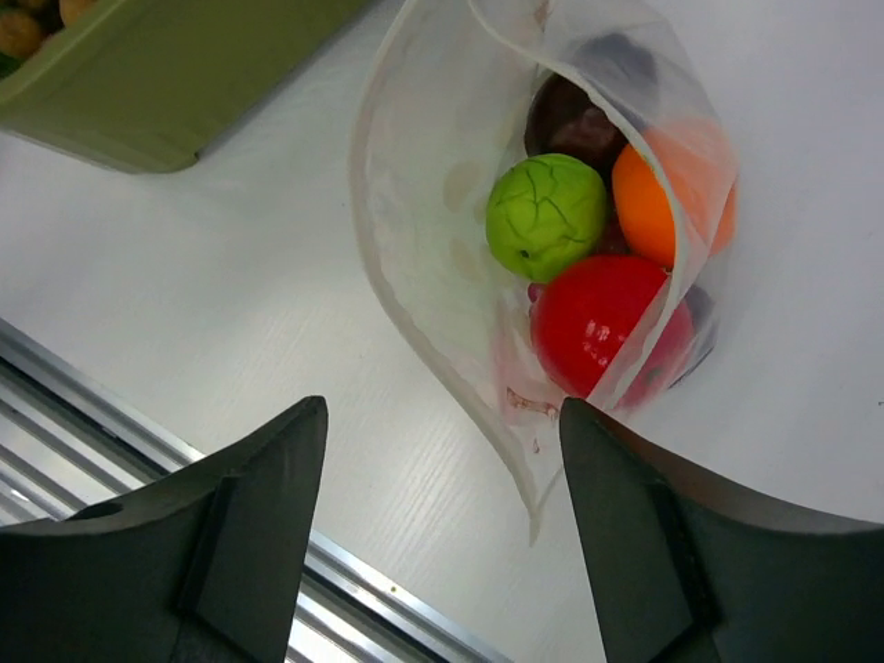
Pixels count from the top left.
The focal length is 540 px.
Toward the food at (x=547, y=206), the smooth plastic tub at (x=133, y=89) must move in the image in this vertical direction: down.
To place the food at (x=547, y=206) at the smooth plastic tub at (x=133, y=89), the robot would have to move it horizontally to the left in the image.
